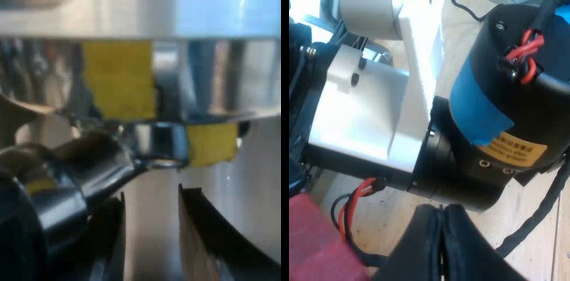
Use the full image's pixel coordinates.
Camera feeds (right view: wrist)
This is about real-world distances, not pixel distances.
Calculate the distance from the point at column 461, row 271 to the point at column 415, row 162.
roughly 4.6 inches
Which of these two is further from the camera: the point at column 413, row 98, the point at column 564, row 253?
Looks like the point at column 564, row 253.
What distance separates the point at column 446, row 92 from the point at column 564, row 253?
Close to 9.3 inches.
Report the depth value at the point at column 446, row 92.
18.3 inches or so.
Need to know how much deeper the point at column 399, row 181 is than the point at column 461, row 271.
4.8 inches behind.
